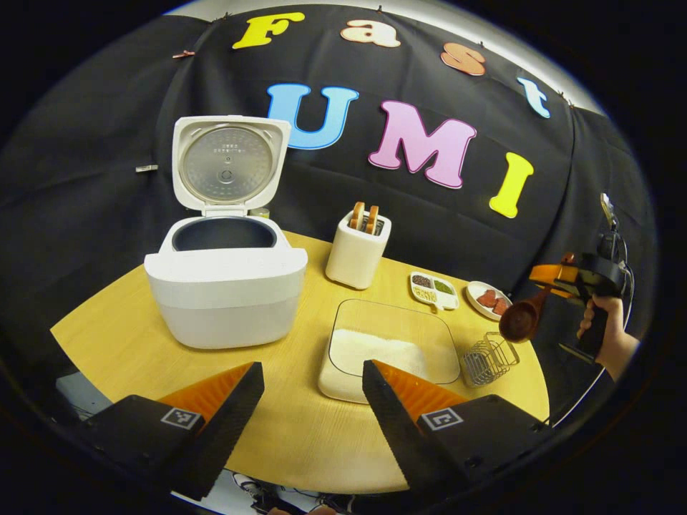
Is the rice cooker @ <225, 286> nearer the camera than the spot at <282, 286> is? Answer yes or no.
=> yes
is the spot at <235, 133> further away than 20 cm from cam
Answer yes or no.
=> yes
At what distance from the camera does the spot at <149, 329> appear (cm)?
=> roughly 29.5 cm
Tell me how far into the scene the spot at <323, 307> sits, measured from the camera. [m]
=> roughly 0.497 m
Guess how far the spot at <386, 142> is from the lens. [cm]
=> roughly 67.5 cm
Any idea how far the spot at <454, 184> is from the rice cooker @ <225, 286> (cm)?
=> roughly 77.3 cm
